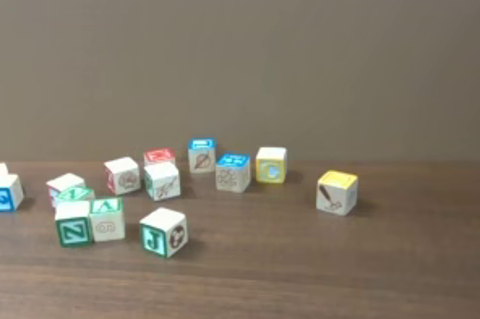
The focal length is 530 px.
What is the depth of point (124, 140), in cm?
66.1
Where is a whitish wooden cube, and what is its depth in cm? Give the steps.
Pixel: (162, 227)
Edge pixels: (140, 232), (187, 232)
Size in pixels = 187 - 140 = 47 px
Physical size ≈ 4.2 cm
Distance from the camera = focal length * physical size / size in pixels = 530 * 4.2 / 47 = 47.4 cm
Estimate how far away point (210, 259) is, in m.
0.455
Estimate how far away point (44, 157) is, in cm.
69.6
